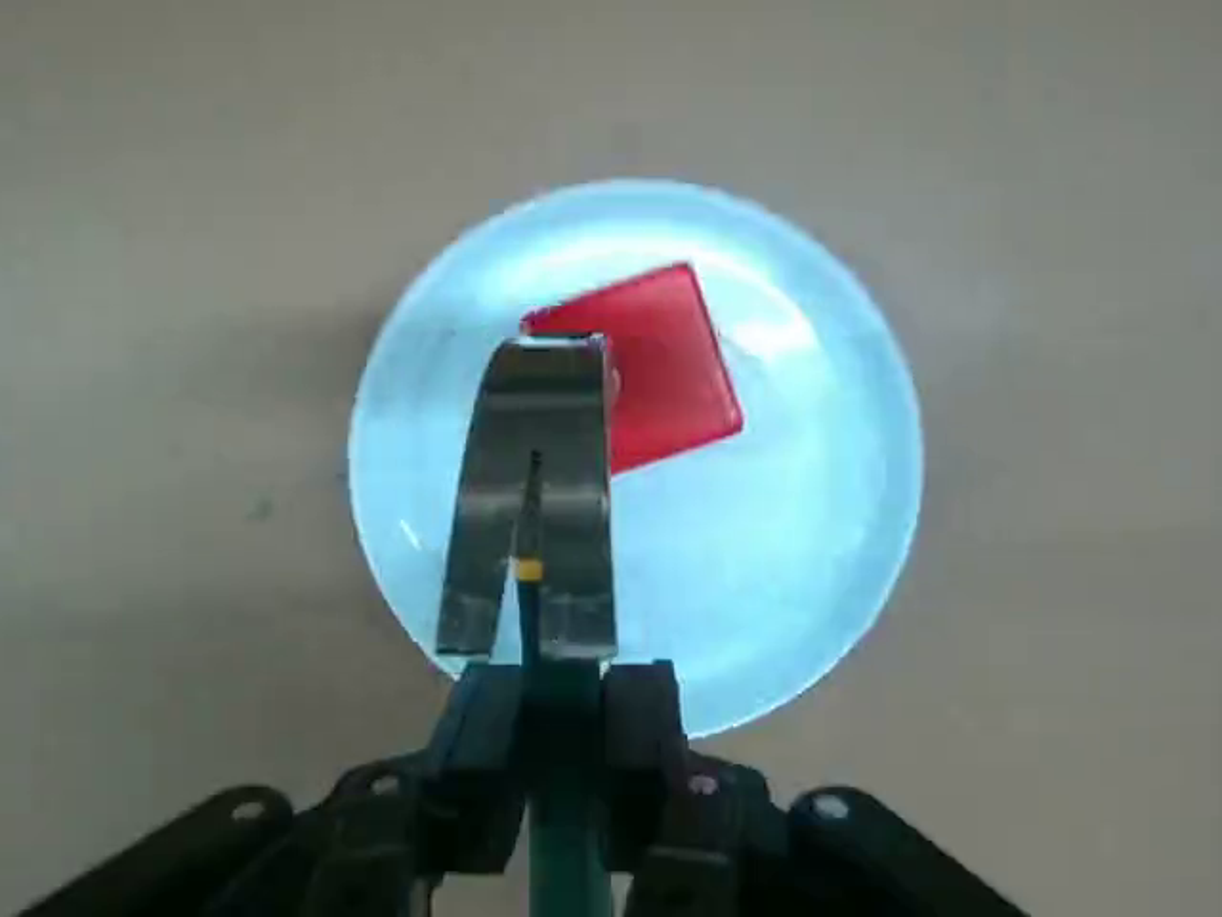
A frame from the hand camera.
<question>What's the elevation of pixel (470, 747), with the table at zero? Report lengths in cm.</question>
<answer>15.4 centimeters</answer>
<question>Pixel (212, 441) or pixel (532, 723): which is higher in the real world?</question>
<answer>pixel (532, 723)</answer>
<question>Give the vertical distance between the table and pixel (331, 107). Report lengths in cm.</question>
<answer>0.0 centimeters</answer>
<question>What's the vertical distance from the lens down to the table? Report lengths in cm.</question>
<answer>25.4 centimeters</answer>
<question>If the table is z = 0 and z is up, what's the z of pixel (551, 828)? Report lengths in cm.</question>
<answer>14.5 centimeters</answer>
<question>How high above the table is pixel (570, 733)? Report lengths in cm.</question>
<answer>14.1 centimeters</answer>
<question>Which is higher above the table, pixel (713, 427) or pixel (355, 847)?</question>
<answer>pixel (355, 847)</answer>
